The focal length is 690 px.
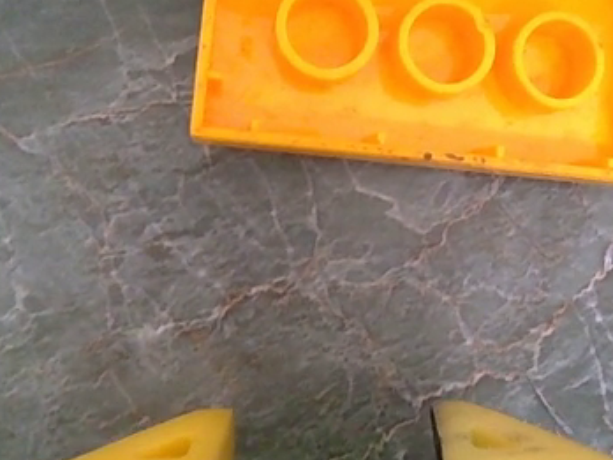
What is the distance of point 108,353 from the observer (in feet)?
0.319

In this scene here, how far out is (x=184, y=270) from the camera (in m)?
0.098

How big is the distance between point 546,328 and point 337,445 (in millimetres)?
36

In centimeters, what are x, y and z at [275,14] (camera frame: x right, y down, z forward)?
(-0.4, -2.7, 8.6)

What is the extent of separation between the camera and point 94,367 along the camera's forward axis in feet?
0.318

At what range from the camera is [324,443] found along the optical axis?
0.333 feet

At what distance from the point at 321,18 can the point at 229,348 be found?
1.86 inches

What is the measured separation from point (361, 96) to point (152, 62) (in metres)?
0.030

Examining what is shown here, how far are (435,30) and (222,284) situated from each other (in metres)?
0.046

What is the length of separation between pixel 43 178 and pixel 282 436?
0.161 feet

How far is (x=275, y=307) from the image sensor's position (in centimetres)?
10.0

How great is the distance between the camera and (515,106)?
95 millimetres

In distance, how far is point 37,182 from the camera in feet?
0.313

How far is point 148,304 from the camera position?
98 mm

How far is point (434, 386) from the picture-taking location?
0.338 ft

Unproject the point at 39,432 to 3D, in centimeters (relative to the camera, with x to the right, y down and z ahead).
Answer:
(-3.6, 2.7, 9.6)

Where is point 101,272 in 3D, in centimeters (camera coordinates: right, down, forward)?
(-2.8, 0.6, 9.7)

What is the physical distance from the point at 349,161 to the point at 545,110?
28 millimetres
